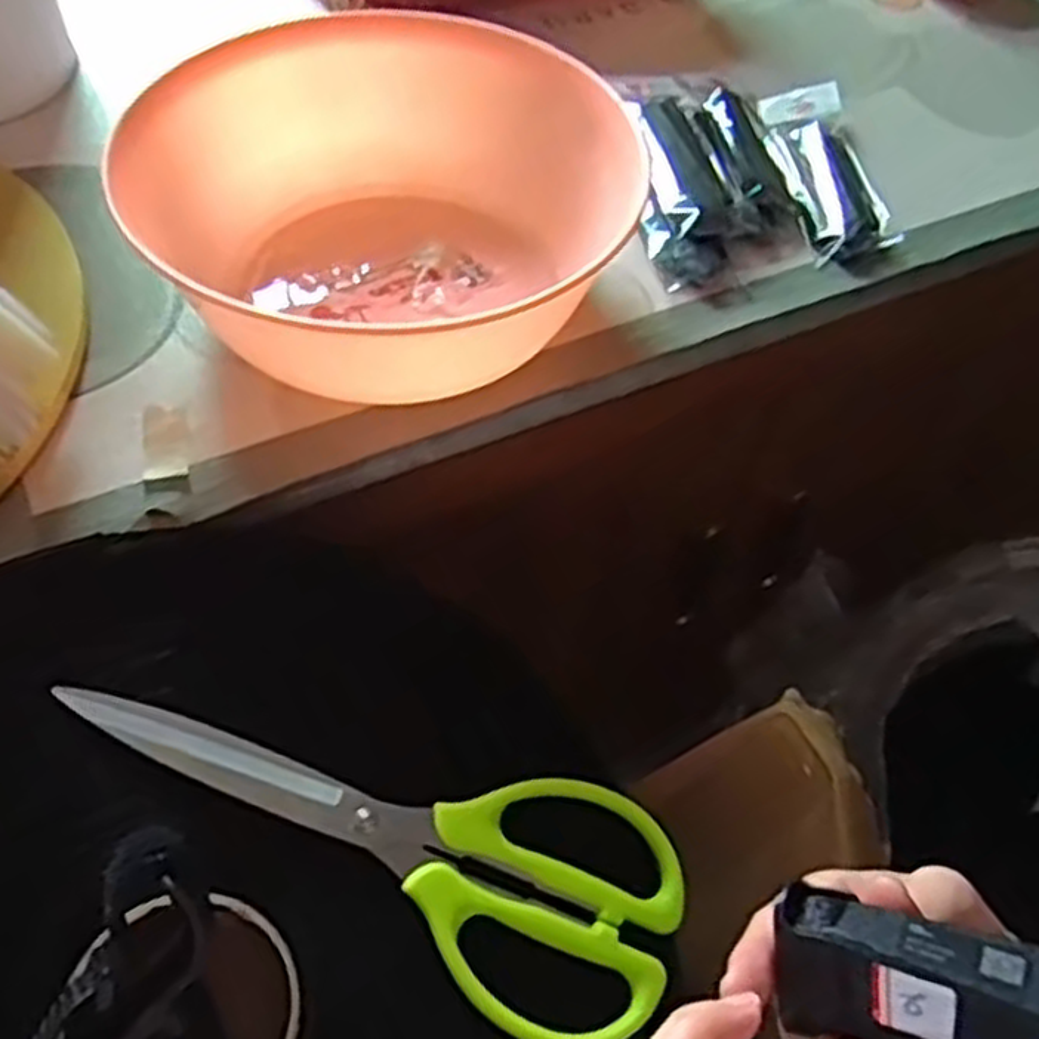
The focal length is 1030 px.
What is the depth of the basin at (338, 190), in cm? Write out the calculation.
Opposite edges: (104, 193), (649, 193)
True size: about 27.2 cm
Apparent size = 649 - 104 = 545 px
Depth = focal length * true size / apparent size = 1030 * 27.2 / 545 = 51.4 cm
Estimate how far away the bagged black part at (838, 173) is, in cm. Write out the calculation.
Opposite edges: (790, 89), (860, 256)
True size: about 10.8 cm
Apparent size = sqrt((860 - 790)^2 + (256 - 89)^2) = 181 px
Depth = focal length * true size / apparent size = 1030 * 10.8 / 181 = 61.5 cm
